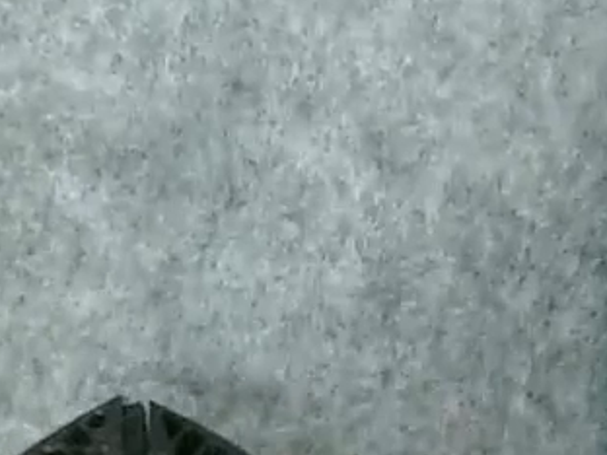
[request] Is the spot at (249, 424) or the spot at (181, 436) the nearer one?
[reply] the spot at (181, 436)
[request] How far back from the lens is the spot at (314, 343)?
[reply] 175 mm
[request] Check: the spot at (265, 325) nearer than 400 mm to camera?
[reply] yes
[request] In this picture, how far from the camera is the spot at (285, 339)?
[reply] 173 mm
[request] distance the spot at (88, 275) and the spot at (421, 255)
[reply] 67 mm
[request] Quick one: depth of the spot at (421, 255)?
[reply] 183 mm
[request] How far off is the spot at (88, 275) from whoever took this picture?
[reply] 164 mm
